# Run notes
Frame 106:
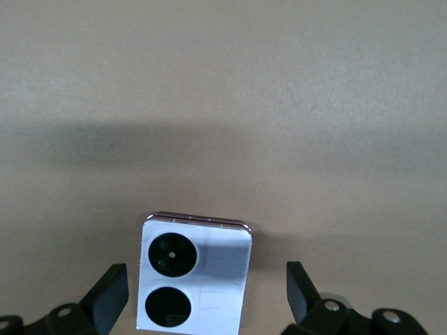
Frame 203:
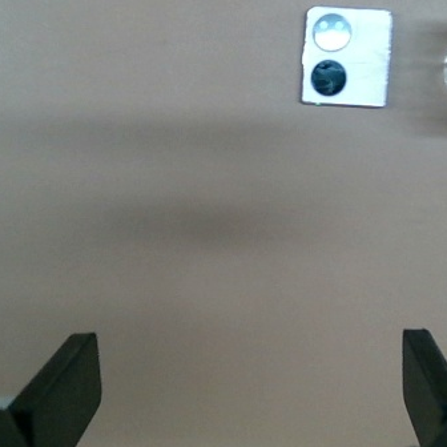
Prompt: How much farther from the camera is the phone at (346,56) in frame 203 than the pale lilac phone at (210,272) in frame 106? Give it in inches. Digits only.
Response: 11.1

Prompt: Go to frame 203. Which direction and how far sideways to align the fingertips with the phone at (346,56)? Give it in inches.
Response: right by 2.7

